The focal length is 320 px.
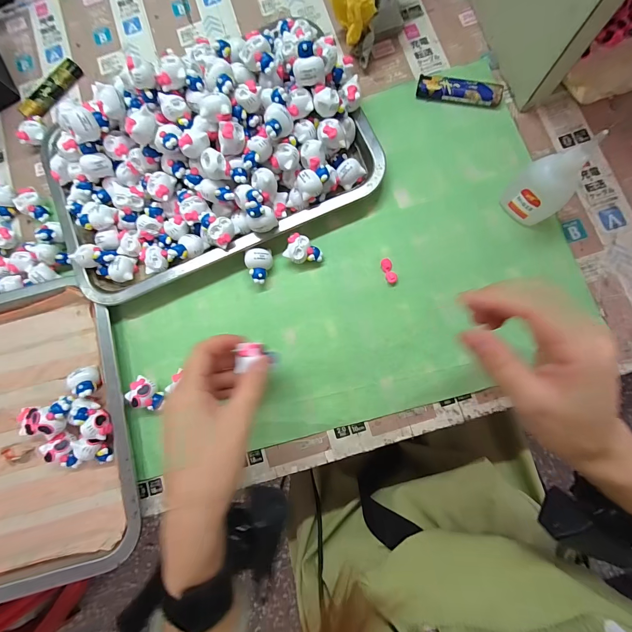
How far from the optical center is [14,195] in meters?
0.338

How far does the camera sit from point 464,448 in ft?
1.296

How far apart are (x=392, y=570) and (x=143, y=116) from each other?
1.445ft

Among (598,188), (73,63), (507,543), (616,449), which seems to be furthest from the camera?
(73,63)

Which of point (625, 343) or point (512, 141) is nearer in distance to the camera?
point (625, 343)

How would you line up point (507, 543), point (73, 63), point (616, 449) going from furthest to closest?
point (73, 63) → point (507, 543) → point (616, 449)

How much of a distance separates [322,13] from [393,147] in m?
0.179

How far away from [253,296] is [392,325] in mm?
135

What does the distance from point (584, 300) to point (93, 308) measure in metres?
0.447

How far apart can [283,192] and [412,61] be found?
0.645 ft

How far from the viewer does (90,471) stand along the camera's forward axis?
0.994 ft

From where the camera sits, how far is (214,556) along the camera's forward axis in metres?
0.199

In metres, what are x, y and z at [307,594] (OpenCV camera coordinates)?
(-0.009, 0.302, 0.351)

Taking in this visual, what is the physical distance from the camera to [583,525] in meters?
0.218

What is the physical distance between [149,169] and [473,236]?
31.1 centimetres

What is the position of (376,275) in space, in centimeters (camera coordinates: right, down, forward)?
(5.6, -3.8, 30.2)

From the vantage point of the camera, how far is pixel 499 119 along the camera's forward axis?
0.316 m

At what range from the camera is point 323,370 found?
0.294m

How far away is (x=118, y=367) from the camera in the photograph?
305 mm

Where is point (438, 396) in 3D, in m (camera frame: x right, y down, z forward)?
(0.108, 0.071, 0.284)

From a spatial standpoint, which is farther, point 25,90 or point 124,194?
point 25,90

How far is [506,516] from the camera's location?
31.6cm

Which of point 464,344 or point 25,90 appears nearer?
point 464,344
